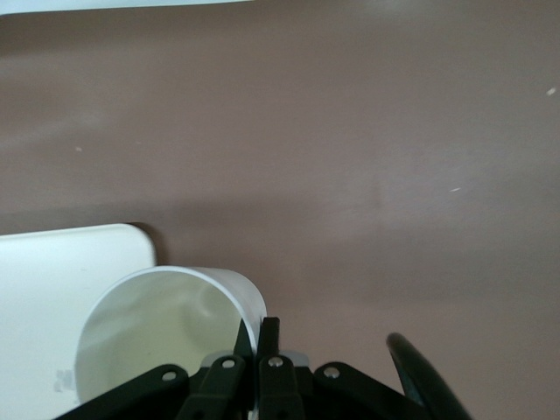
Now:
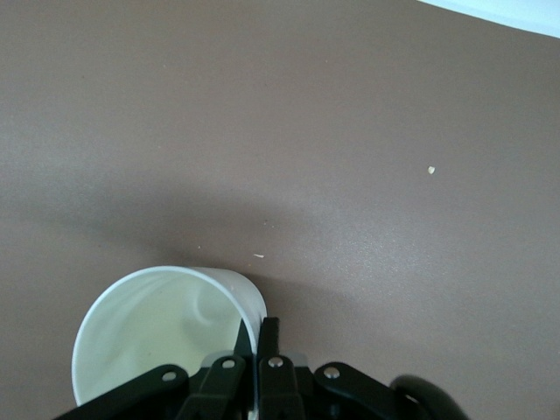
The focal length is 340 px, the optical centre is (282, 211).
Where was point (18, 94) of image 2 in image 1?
[261, 145]
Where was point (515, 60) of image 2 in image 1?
out of view
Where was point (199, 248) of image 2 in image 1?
[417, 198]
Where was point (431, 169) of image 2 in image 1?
[551, 90]
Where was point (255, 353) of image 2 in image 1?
on the gripper
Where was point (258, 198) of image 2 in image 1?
[442, 153]
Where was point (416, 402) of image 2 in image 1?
on the gripper
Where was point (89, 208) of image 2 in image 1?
[337, 199]
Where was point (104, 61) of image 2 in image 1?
[306, 102]
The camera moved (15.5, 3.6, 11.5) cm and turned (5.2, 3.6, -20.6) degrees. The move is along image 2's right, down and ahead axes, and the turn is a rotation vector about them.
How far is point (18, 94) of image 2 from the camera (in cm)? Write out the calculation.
Same point in image 1: (261, 145)
Lens distortion: small
Corrected for the turn = (261, 145) rotated by (-5.2, -3.6, 20.6) degrees = (259, 169)
Shift in x = 259 − 18 = 241 px
Pixels from centre = 259 − 282 = -23 px
Depth = (focal length × move right − pixels from centre × move ahead) ÷ shift = (340 × 15.5 − (-23) × 11.5) ÷ 241 = (5270 − (-264.5)) ÷ 241 = 5534.5 ÷ 241 = 23.0 cm
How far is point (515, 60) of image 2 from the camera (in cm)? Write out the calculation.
Same point in image 1: out of view, so can't triangulate
Estimated depth ≈ 23.0 cm
